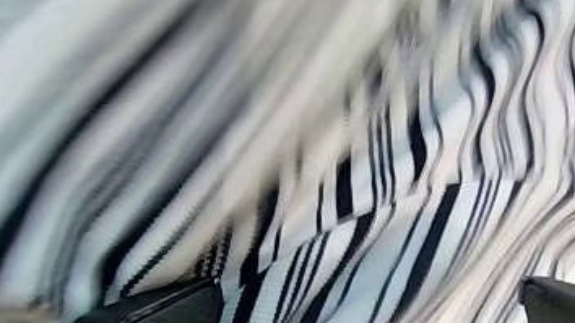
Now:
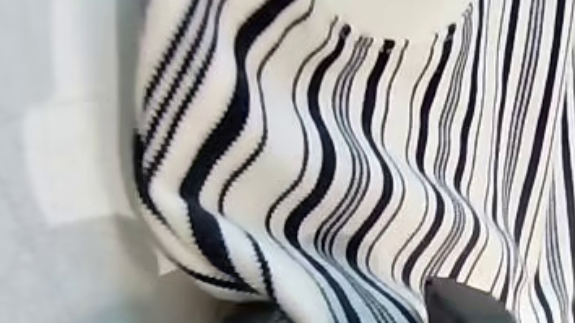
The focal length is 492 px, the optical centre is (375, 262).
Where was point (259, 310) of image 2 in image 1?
on the gripper
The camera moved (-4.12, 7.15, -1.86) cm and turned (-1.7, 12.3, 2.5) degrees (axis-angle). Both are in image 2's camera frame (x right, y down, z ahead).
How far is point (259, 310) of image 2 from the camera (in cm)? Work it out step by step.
In image 1: it moves with the camera, so can't triangulate
Depth by eye ~ 7.4 cm
